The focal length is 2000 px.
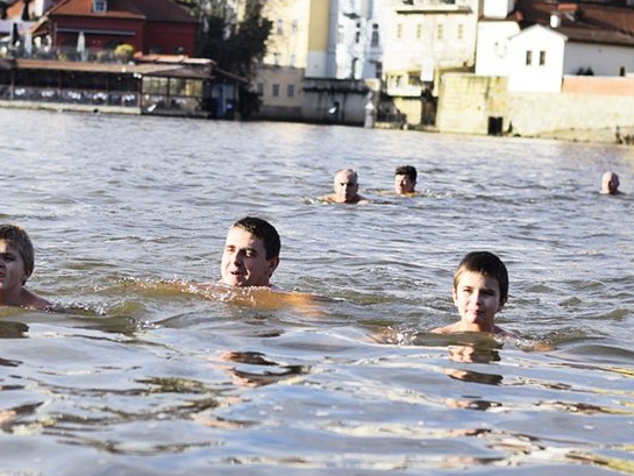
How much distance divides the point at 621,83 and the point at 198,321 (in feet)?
219

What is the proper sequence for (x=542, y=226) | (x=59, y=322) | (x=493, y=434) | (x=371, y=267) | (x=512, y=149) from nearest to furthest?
(x=493, y=434)
(x=59, y=322)
(x=371, y=267)
(x=542, y=226)
(x=512, y=149)

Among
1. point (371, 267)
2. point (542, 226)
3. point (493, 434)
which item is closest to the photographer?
point (493, 434)

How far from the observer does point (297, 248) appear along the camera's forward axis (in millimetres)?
15778

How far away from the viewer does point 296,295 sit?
34.5ft

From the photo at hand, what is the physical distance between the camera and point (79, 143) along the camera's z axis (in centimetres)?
4223

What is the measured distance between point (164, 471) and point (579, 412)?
228 centimetres

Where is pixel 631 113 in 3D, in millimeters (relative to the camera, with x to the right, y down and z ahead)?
(11536, -4574, 74125)

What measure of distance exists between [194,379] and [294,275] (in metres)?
5.56

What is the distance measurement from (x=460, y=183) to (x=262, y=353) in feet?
76.8

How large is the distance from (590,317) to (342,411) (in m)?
4.54

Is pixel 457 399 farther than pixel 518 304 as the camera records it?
No

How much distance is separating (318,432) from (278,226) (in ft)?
39.0

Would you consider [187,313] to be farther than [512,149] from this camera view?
No

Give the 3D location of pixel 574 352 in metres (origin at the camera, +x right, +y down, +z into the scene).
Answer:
(1.23, 0.54, 9.60)

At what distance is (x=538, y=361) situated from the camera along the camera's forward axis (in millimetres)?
9038

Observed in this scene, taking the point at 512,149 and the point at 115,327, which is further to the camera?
the point at 512,149

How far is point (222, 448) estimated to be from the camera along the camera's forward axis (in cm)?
613

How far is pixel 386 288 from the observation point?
1261cm

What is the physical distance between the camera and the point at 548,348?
31.5ft

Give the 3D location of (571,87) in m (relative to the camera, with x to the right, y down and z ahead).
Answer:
(9.83, -5.79, 77.76)

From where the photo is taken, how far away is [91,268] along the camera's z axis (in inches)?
522

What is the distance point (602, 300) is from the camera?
1241 centimetres
